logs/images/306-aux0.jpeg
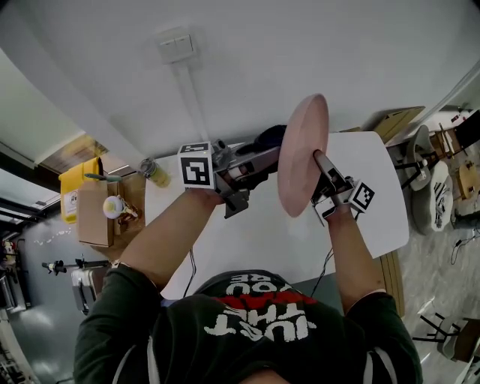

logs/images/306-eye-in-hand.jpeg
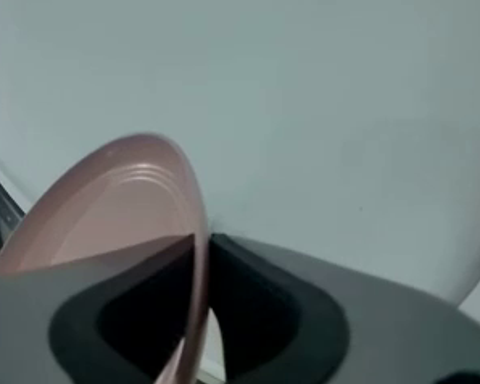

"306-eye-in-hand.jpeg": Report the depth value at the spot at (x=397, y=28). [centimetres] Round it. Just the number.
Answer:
27
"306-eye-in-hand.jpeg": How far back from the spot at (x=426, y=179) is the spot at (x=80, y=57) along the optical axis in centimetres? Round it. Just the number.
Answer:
15
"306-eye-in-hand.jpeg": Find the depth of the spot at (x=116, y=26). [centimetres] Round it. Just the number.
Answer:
42
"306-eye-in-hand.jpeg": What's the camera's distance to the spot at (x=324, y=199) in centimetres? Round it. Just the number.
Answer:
41
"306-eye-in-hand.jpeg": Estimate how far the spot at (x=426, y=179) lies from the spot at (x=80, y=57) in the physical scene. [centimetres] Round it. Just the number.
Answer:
81
